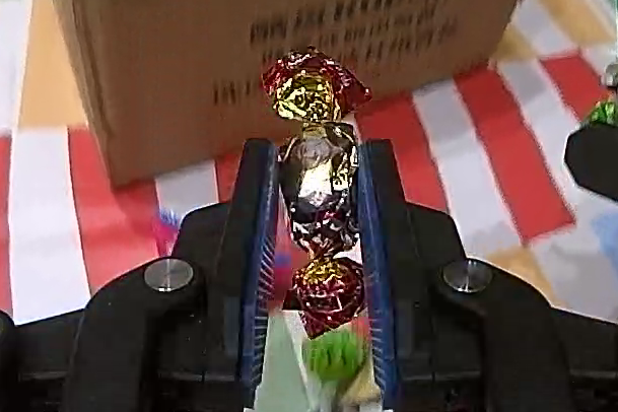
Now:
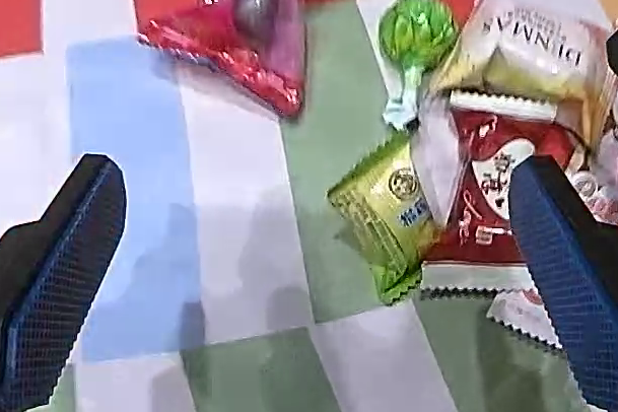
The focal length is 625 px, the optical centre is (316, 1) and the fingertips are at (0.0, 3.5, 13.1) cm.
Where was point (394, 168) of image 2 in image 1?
out of view
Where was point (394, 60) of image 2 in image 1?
[314, 376]
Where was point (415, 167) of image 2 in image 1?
out of view
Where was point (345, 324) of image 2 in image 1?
out of view
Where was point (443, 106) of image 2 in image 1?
out of view
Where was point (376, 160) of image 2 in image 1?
out of view
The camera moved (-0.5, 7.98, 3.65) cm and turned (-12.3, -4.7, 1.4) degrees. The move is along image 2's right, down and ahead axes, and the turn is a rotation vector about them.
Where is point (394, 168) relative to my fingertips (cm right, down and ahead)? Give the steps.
In image 1: out of view, so can't triangulate
Depth ~ 17.3 cm
Right of the camera ~ 2.2 cm
Down from the camera ~ 4.8 cm
From the fingertips = (right, down, depth) - fingertips = (2.2, 4.8, 17.3) - (0.0, 3.5, 13.1) = (2.2, 1.3, 4.2) cm
Between the fingers? no
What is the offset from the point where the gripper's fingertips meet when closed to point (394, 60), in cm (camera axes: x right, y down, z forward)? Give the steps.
In image 1: (314, 376)
Lens distortion: too large to triangulate
Depth ~ 20.6 cm
Right of the camera = (x - centre x) * depth / focal length = (394 - 316) * 20.6 / 625 = 2.6 cm
Down from the camera = (y - centre y) * depth / focal length = (60 - 1) * 20.6 / 625 = 1.9 cm
From the fingertips = (right, down, depth) - fingertips = (2.6, 1.9, 20.6) - (0.0, 3.5, 13.1) = (2.6, -1.6, 7.5) cm
Between the fingers? no
